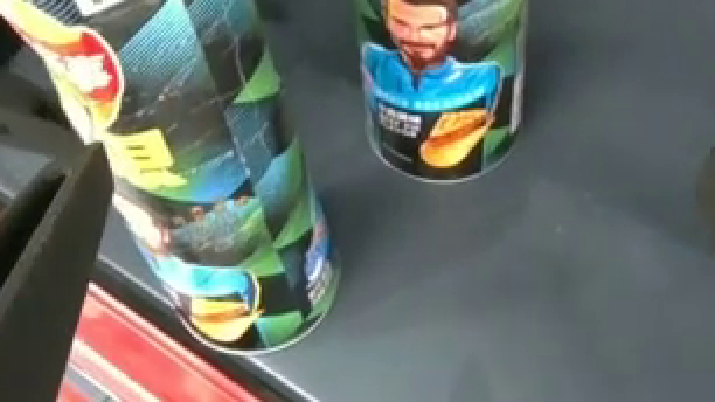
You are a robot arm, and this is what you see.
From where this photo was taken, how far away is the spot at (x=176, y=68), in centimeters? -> Maybe 15.1 centimeters.
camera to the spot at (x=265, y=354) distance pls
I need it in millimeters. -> The spot at (x=265, y=354) sits about 273 millimeters away.
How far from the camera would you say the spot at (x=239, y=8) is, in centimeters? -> The depth is 15.8 centimeters.
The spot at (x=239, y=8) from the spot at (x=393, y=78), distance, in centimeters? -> Around 12.0 centimeters.
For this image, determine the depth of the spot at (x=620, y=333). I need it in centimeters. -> Estimated at 26.5 centimeters.
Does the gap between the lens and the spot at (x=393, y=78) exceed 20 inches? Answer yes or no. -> No
